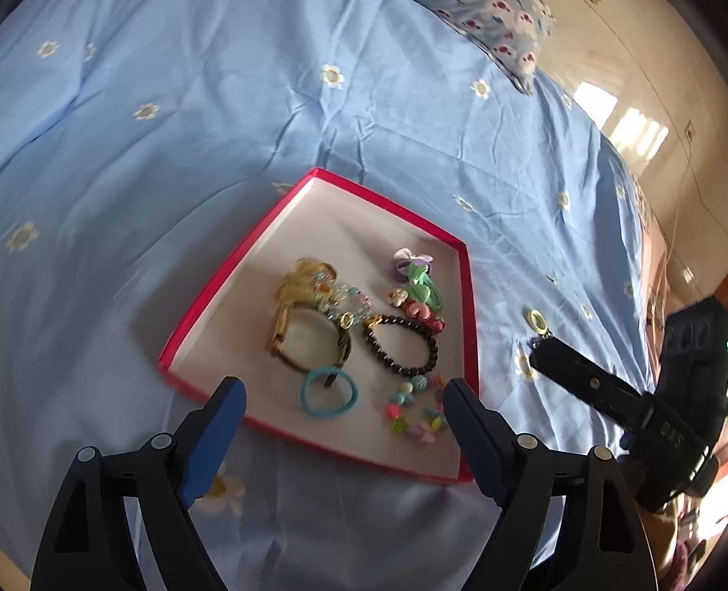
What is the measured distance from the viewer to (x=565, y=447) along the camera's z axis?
22.6cm

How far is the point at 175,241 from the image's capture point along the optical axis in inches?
7.77

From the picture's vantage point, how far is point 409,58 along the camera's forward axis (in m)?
0.429

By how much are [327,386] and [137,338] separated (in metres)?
0.131

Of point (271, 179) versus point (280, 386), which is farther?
point (271, 179)

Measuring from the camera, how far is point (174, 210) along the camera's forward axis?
24.2 cm

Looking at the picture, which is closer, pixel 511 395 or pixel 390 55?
pixel 511 395

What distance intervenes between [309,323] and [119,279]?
0.497ft

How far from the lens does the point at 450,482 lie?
0.159 m

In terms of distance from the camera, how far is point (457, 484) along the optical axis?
0.172 metres

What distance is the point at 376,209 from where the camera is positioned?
35.2 centimetres

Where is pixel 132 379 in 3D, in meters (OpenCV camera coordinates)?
(-0.137, 0.050, 0.130)

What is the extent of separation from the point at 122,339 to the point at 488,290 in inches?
15.08

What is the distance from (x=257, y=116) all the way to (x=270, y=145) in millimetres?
67

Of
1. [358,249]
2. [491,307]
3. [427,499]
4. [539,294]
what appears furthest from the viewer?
[539,294]

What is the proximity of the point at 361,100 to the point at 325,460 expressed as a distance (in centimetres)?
53.1

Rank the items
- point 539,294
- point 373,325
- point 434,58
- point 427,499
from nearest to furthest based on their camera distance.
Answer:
point 427,499 → point 373,325 → point 539,294 → point 434,58

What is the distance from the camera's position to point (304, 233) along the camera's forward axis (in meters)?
0.285

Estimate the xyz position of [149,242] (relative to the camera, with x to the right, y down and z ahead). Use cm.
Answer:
(-18.3, -4.8, 20.1)

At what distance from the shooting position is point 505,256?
1.408ft

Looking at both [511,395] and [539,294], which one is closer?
[511,395]

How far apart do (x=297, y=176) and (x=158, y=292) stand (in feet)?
0.869

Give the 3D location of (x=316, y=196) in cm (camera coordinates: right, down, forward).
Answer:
(-5.5, -11.7, 33.3)
